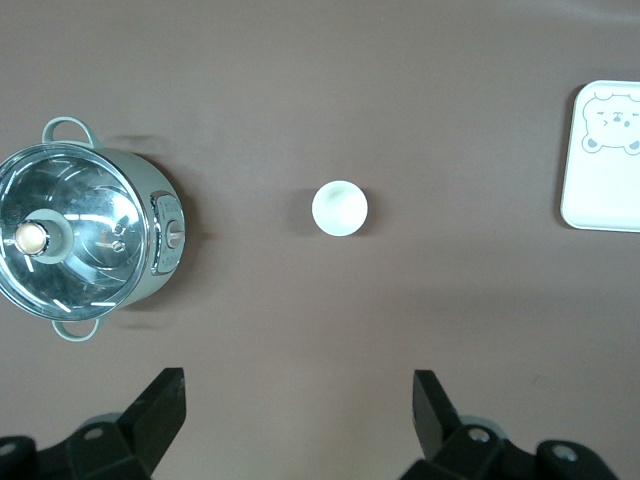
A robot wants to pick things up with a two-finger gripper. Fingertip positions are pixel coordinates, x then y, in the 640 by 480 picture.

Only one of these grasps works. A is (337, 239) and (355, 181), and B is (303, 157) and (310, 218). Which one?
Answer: A

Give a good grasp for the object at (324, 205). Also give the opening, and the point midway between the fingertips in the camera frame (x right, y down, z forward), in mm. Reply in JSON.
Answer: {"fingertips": [[314, 190], [365, 225]], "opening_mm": 90, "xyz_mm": [25, -53, 572]}

